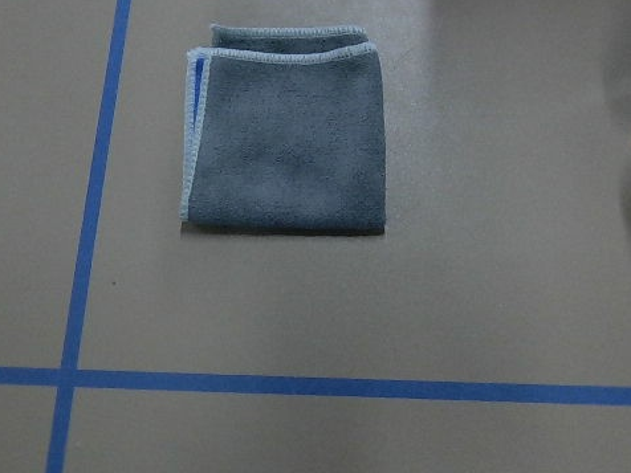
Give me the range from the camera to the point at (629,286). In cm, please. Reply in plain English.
The point at (629,286) has a depth from the camera of 36.1 cm.
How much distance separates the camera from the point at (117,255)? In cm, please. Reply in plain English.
The depth of the point at (117,255) is 37.7 cm.
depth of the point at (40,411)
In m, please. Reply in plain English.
In this image, the depth of the point at (40,411) is roughly 0.357 m.
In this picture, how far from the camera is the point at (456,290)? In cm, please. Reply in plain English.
From where the picture was taken, the point at (456,290) is about 36.5 cm away.
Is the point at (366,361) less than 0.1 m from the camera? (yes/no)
no
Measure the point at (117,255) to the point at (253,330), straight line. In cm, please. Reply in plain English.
The distance from the point at (117,255) to the point at (253,330) is 9.8 cm.
